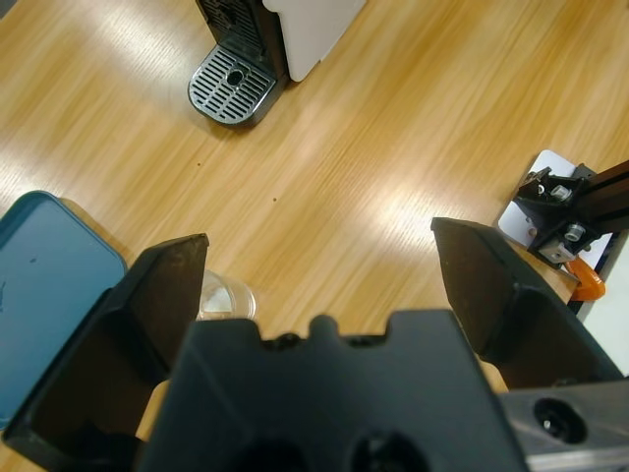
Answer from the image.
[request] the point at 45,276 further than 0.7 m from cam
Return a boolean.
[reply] false
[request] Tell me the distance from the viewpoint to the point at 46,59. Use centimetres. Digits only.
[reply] 35.4
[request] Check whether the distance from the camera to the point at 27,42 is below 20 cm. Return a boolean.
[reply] false
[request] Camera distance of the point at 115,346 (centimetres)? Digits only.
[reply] 7.3
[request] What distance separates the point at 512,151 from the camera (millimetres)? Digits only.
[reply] 327
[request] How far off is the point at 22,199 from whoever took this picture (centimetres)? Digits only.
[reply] 32.0
